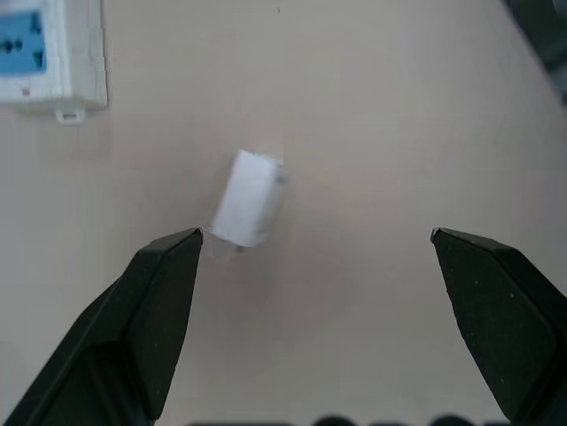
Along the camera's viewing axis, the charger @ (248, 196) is 0.166 m out.
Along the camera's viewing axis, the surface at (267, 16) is 0.185 m out.
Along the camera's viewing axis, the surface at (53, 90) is 0.185 m out.
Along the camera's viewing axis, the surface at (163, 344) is 0.072 m out.
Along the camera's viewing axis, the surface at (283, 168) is 0.192 m out.
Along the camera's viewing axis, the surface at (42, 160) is 0.221 m out.
